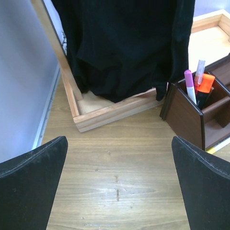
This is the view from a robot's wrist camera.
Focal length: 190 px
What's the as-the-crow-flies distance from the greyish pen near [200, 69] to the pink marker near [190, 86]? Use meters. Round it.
0.04 m

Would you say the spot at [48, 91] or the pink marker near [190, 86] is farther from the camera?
The spot at [48, 91]

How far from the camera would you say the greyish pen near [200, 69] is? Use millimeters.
339 mm

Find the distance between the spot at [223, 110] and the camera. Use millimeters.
368 mm

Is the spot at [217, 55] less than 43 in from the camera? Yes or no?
Yes

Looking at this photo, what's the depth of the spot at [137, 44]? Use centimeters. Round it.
30 cm

